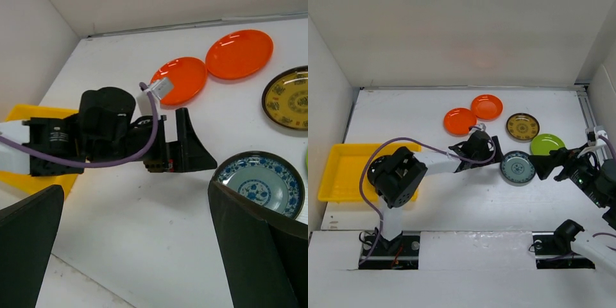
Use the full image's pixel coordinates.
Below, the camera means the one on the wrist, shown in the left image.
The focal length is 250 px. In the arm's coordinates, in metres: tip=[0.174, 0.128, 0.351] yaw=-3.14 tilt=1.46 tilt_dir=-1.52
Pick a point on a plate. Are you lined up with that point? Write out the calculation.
Plate: pixel (258, 183)
Spot straight below the gripper: (229, 271)
Gap right in the image ~ 0.077 m
Gap up in the image ~ 0.136 m
Image right, in the arm's axes = (cos(yaw), sin(yaw)) = (cos(-3.14), sin(-3.14)) = (-1.000, -0.002)
Image up, in the arm's axes = (-sin(yaw), cos(yaw)) = (0.002, -1.000)
Move = gap right * image right + gap up * image up = 0.077 * (-1.000, -0.002) + 0.136 * (0.002, -1.000) = (-0.077, -0.136) m
Goal = tip + move = (0.174, 0.128) + (-0.077, -0.136) = (0.097, -0.008) m
Distance to move = sqrt((-0.077)**2 + (-0.136)**2) = 0.156 m
Lined up (within 0.02 m)? 0.156 >= 0.02, so no
